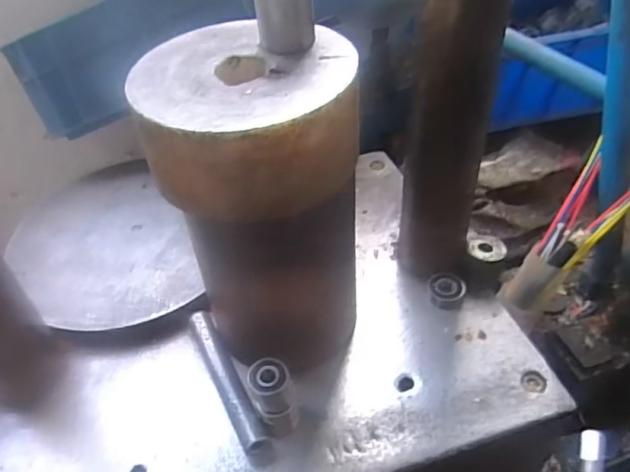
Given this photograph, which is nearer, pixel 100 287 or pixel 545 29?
pixel 100 287

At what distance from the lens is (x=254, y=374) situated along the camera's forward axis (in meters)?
0.40

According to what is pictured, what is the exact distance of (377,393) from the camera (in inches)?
17.81

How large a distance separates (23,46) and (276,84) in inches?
16.19

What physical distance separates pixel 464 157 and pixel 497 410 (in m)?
0.20

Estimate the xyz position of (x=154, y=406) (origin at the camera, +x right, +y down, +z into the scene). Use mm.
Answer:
(-136, 143, 453)

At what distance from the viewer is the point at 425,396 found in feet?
1.47

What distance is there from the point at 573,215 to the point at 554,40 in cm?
30.8

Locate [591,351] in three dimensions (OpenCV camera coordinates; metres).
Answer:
(0.278, 0.116, 0.558)

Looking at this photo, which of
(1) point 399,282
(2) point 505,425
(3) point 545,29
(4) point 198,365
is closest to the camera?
(2) point 505,425

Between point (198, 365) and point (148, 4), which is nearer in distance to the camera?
point (198, 365)

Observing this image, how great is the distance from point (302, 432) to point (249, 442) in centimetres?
4.5

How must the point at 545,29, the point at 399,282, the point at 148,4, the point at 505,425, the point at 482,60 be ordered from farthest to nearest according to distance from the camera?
the point at 545,29
the point at 148,4
the point at 399,282
the point at 505,425
the point at 482,60

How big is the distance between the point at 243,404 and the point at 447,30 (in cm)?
31.4

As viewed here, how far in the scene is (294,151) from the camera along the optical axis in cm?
30.9

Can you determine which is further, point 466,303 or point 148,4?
point 148,4

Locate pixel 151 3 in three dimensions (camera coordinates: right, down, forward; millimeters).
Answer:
(-185, -263, 603)

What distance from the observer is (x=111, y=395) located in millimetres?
461

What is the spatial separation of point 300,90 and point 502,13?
0.513ft

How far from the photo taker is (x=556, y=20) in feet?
2.92

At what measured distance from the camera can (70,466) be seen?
41.7cm

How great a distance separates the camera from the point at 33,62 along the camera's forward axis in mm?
590

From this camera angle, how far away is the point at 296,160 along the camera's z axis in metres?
0.32
